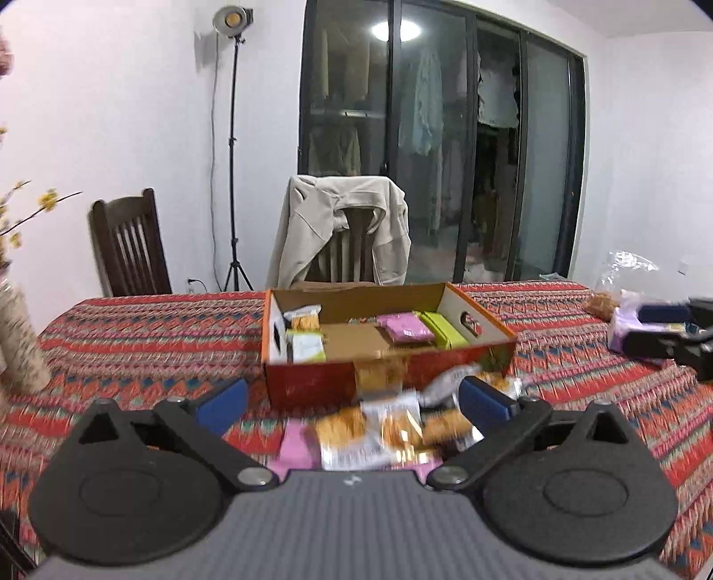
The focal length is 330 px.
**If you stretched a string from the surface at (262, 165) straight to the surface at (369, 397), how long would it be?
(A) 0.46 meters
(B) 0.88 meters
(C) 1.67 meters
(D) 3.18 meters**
C

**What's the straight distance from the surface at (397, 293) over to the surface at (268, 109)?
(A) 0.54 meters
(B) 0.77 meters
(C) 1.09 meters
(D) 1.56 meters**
D

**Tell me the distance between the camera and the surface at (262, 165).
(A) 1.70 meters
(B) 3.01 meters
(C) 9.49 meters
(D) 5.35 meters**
A

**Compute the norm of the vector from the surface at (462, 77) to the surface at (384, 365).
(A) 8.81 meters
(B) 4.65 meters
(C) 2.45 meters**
C

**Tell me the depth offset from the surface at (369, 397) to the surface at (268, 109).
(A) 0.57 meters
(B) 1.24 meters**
B

